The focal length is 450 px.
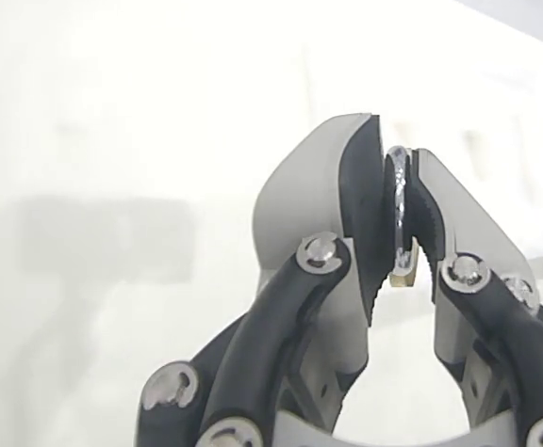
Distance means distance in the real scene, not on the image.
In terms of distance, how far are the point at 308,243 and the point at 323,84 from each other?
0.272 m

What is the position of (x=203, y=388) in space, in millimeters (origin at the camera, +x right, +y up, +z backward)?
(-11, -26, -82)

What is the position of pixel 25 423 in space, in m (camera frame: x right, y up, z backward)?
(-0.105, -0.085, -0.236)

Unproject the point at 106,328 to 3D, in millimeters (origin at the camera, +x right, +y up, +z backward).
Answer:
(-78, -50, -256)

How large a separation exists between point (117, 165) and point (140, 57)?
2.65 inches

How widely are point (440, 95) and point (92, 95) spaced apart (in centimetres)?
25.8

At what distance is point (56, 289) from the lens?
248 millimetres

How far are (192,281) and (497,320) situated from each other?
0.721 feet

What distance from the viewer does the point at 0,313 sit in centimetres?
23.7

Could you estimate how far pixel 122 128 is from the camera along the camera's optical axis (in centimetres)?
27.1

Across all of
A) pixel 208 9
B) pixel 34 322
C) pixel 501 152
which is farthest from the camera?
pixel 501 152

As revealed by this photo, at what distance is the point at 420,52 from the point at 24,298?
35.6cm

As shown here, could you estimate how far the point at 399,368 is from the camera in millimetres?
338

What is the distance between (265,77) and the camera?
1.049 ft

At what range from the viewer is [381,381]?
0.328 m

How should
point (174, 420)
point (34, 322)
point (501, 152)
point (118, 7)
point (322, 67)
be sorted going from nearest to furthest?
point (174, 420) → point (34, 322) → point (118, 7) → point (322, 67) → point (501, 152)

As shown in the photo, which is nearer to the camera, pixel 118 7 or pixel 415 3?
pixel 118 7

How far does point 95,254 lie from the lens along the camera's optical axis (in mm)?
258

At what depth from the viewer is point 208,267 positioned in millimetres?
283

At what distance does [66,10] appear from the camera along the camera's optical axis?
0.868 feet

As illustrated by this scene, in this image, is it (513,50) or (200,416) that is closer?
(200,416)

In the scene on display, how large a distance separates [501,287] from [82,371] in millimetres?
220

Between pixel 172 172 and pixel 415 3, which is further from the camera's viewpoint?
pixel 415 3
